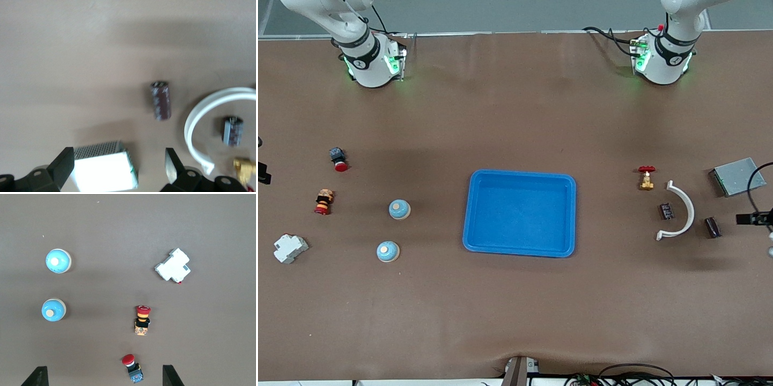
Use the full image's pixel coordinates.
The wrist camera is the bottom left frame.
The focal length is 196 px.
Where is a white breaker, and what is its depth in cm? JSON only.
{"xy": [174, 265], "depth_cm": 48.8}
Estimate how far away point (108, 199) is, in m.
0.488
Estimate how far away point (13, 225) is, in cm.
50.3
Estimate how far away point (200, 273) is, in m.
0.524
